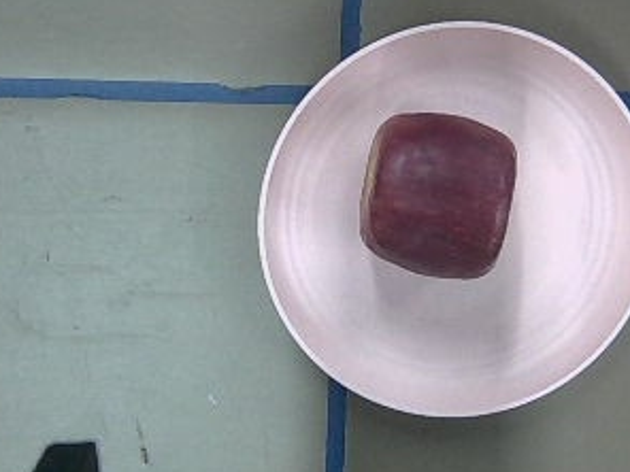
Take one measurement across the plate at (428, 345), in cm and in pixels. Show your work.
Real size ~ 19.4 cm
Edges: (457, 22), (457, 415)
Apparent size = 415 - 22 = 393 px
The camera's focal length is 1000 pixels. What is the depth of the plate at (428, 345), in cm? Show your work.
Depth = focal length * real size / apparent size = 1000 * 19.4 / 393 = 49.4 cm
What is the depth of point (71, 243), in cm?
50.2
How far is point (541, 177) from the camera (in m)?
0.499
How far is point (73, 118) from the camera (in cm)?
49.0
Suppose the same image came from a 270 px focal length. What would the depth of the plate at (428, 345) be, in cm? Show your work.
Depth = focal length * real size / apparent size = 270 * 19.4 / 393 = 13.3 cm
